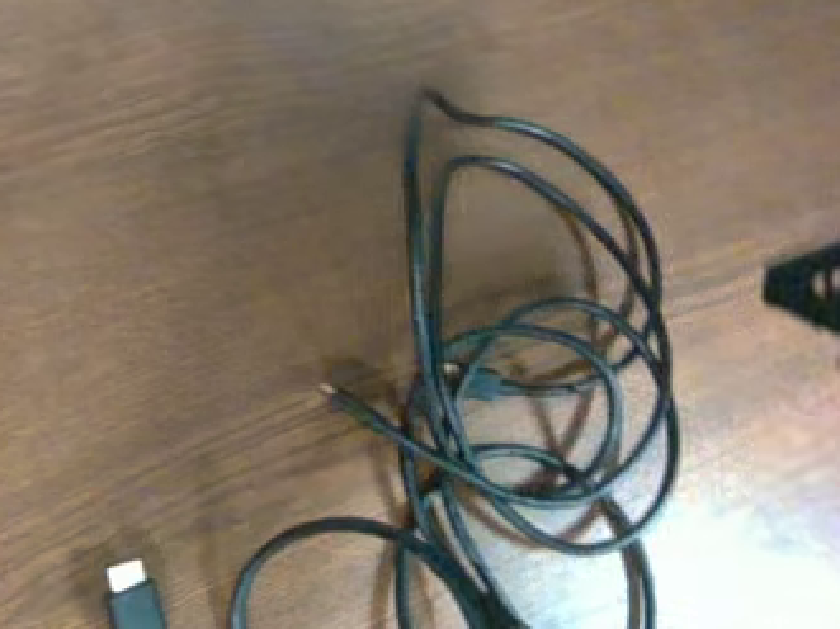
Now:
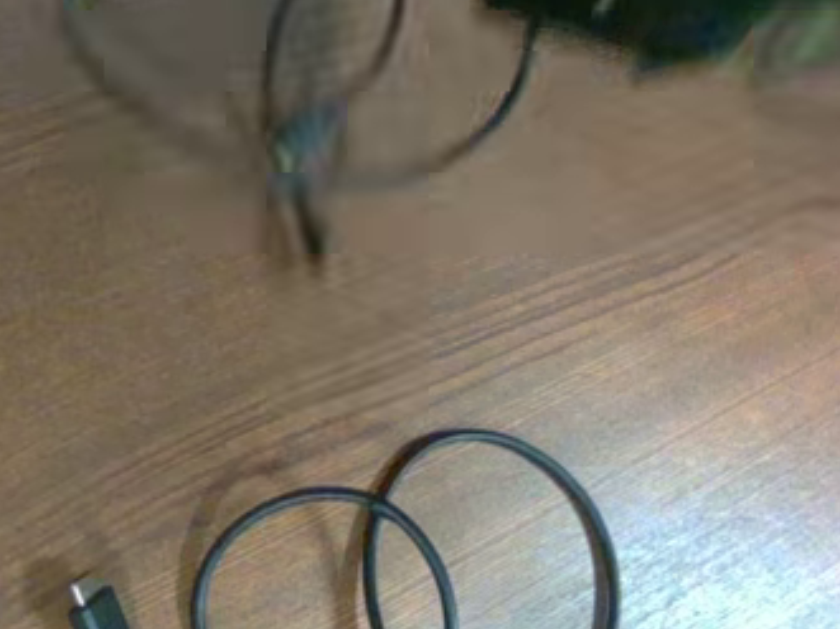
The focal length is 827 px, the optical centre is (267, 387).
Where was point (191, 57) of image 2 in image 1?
[242, 55]
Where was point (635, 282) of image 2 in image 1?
[681, 296]
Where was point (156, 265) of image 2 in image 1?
[200, 261]
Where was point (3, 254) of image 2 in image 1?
[50, 245]
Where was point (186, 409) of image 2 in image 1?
[225, 406]
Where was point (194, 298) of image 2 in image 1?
[237, 295]
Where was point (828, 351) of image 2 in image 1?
out of view
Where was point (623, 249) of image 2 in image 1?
[669, 262]
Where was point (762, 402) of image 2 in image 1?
[806, 422]
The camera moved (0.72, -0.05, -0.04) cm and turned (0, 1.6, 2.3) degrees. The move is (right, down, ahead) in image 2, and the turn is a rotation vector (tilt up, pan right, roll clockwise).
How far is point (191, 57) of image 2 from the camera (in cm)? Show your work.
Same point in image 1: (242, 55)
Lens distortion: small
Corrected for the turn = (242, 55) rotated by (0, -1.6, -2.3) degrees = (206, 56)
Disparity in x = 206 - 191 = 15 px
Pixels from centre = 206 - 267 = -61 px
Depth = (focal length · move right - pixels from centre · move ahead) / disparity = (827 · 0.72 - (-61) · (-0.04)) / 15 = (595.44 - 2.44) / 15 = 593 / 15 = 39.5 cm
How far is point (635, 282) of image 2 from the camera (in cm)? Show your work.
Same point in image 1: (681, 296)
Lens distortion: small
Corrected for the turn = (681, 296) rotated by (0, -1.6, -2.3) degrees = (649, 281)
Disparity in x = 649 - 635 = 14 px
Pixels from centre = 649 - 267 = 382 px
Depth = (focal length · move right - pixels from centre · move ahead) / disparity = (827 · 0.72 - 382 · (-0.04)) / 14 = (595.44 - (-15.28)) / 14 = 610.72 / 14 = 43.6 cm
